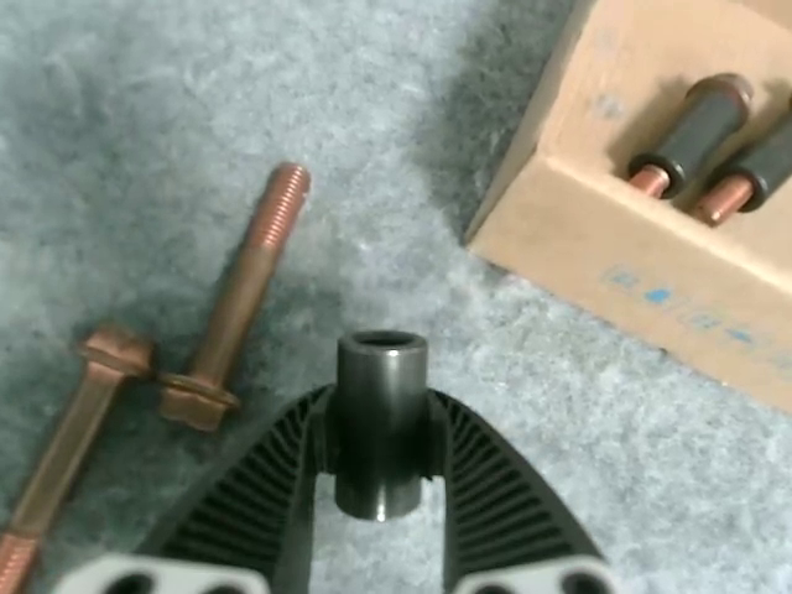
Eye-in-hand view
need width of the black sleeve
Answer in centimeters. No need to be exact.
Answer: roughly 2 cm
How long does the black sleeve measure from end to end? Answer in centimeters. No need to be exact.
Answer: roughly 4 cm
